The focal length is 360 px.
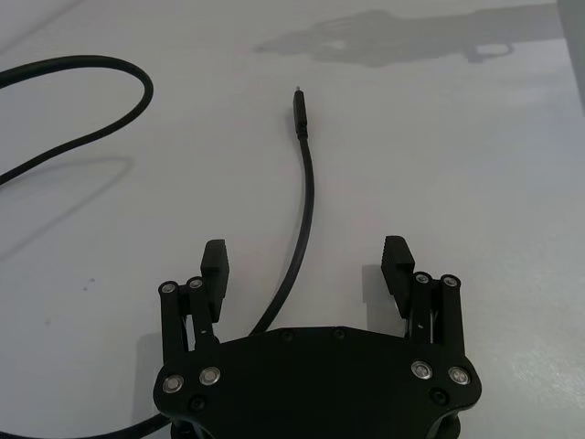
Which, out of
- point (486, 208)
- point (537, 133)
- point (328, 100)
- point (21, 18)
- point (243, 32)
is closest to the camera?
point (486, 208)

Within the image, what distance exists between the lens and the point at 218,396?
97mm

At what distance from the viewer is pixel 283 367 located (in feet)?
0.34

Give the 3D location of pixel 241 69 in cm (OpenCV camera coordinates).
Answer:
(-4.2, -12.8, 30.2)

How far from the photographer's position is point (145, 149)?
247 mm

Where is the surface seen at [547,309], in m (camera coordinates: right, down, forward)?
(0.113, 0.039, 0.157)

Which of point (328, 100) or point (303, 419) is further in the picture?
point (328, 100)

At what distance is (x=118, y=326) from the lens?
0.17 m

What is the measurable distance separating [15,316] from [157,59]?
0.25 meters

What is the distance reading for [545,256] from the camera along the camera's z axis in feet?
0.57

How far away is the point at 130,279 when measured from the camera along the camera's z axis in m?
0.18

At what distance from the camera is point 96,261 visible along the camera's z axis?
19.1 centimetres

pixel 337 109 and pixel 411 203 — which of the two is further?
pixel 337 109

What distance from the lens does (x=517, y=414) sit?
5.27 inches

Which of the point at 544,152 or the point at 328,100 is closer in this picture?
the point at 544,152

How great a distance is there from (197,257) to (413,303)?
10.9 cm

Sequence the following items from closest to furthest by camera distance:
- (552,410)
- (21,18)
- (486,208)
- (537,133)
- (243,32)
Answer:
1. (552,410)
2. (486,208)
3. (537,133)
4. (243,32)
5. (21,18)

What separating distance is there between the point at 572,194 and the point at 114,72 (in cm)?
35.3

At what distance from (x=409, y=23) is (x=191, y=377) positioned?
13.55 inches

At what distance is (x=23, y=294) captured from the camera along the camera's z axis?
0.18 m

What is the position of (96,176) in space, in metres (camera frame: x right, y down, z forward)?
(-0.127, -0.029, 0.233)

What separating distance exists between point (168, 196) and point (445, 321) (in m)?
0.17
